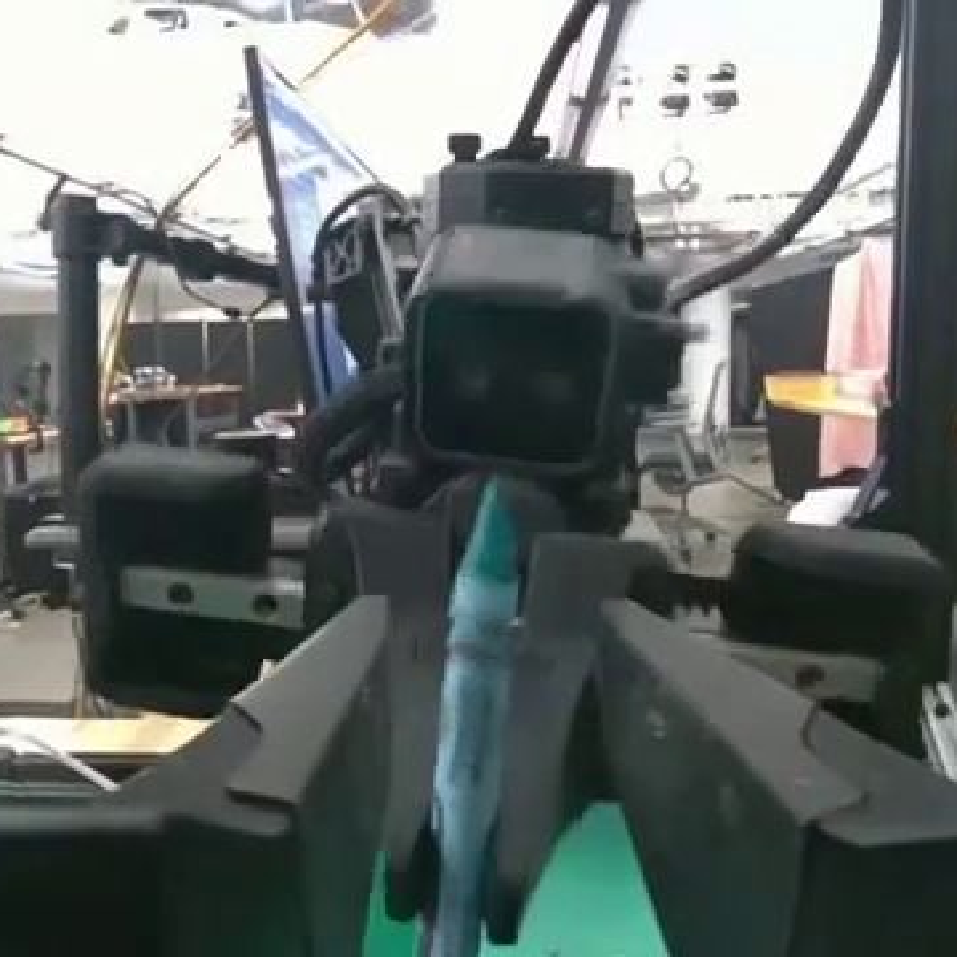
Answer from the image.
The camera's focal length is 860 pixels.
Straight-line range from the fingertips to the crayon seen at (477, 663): 0.5 inches.
